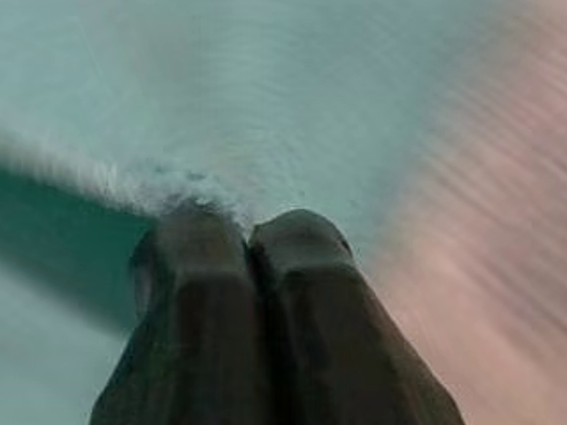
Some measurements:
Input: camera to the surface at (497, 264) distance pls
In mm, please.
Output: 152 millimetres
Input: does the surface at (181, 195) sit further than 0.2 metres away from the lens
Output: No
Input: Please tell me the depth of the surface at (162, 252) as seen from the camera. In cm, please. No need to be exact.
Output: 8 centimetres
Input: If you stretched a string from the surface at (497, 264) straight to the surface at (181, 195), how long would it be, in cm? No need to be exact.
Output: 7 centimetres
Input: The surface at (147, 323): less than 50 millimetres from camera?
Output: No
